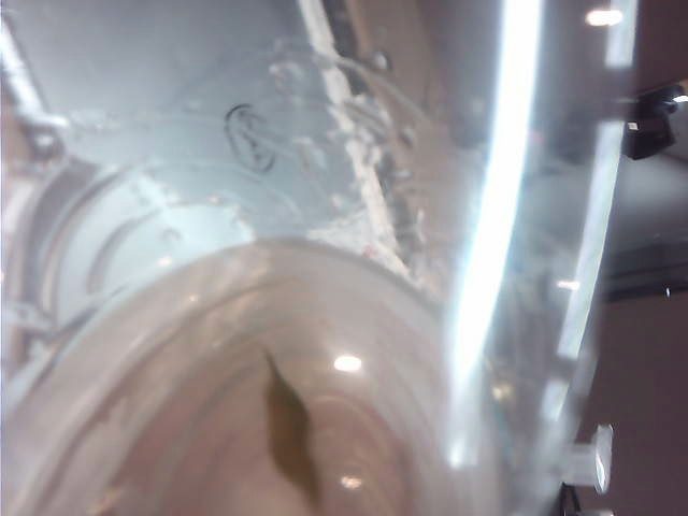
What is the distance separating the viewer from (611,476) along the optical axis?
583 millimetres

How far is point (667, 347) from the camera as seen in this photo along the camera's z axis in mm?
516

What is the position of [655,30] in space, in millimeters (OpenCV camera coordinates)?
(274, -203, 439)

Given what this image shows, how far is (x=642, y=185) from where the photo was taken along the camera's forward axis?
0.484 metres

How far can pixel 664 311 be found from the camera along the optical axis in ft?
1.663

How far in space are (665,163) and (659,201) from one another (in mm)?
37

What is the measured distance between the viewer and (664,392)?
530mm

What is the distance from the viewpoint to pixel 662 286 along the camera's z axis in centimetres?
50.1

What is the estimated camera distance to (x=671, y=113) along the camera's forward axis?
453 millimetres

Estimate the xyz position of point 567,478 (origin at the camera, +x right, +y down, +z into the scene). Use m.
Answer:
(0.150, 0.154, 0.340)

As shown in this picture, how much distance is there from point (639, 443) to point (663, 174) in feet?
0.998

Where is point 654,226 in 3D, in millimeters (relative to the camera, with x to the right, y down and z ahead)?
(303, -30, 490)

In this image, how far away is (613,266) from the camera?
517 millimetres

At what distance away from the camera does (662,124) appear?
1.503ft
